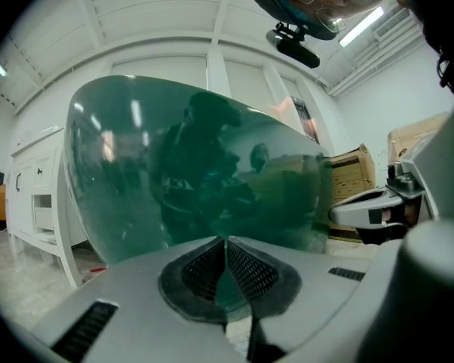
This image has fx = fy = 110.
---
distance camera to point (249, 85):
1.45 m
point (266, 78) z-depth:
1.51 m
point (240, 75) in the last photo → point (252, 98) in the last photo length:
0.52 m
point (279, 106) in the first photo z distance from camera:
1.50 m
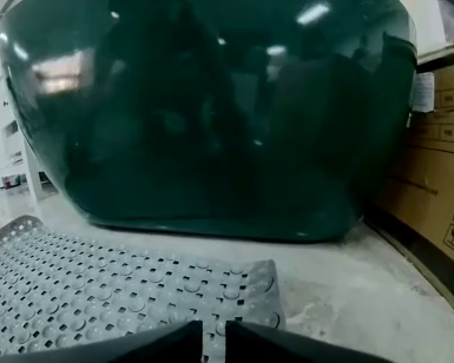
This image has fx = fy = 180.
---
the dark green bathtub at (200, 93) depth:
0.25 m
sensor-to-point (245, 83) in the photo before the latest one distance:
1.44 m
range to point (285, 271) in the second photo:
0.27 m
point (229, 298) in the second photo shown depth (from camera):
0.19 m
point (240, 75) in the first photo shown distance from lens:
1.44 m
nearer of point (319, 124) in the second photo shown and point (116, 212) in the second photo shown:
Point (319, 124) in the second photo shown
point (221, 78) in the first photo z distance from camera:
1.16 m
